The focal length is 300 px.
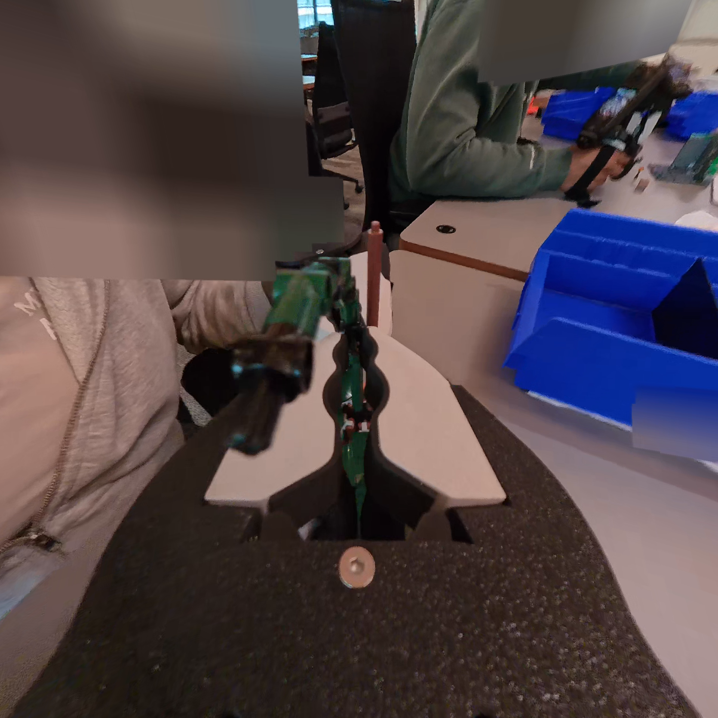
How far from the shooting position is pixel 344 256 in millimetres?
226

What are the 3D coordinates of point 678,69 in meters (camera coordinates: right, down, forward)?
(0.547, -0.496, 0.516)

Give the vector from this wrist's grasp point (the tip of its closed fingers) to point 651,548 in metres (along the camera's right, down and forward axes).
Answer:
(0.213, 0.147, 0.074)

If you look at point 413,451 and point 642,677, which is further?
point 413,451

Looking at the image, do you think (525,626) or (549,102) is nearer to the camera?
(525,626)

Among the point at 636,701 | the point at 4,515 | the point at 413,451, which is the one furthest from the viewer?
the point at 4,515

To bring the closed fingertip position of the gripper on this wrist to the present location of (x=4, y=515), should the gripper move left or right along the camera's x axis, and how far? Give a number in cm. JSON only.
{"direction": "left", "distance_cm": 23.2}

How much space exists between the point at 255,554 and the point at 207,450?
0.031 metres

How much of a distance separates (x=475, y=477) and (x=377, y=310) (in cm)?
10.7

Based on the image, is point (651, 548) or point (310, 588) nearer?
point (310, 588)

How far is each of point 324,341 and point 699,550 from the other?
1.027 feet

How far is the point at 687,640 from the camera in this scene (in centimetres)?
18.5

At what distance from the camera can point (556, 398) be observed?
0.977ft

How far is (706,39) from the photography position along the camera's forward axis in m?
4.669

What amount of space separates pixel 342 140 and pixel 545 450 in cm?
267.5

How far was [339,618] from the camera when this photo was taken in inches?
1.72

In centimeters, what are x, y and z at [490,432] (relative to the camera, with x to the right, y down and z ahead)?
(3.4, 1.9, 7.9)

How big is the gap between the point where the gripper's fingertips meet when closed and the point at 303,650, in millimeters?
114

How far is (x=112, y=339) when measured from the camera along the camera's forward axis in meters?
0.258

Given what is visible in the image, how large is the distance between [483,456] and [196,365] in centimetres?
42.7

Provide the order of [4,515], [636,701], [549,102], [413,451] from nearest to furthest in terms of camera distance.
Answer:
[636,701] → [413,451] → [4,515] → [549,102]

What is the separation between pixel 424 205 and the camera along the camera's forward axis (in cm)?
70.0

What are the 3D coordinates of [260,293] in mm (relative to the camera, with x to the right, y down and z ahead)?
(-114, -76, 349)

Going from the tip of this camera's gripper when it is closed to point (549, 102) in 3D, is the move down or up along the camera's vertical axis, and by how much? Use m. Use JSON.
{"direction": "up", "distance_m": 0.815}

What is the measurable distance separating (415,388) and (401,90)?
102.5cm

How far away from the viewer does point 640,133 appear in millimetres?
551

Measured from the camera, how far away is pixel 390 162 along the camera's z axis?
0.772m
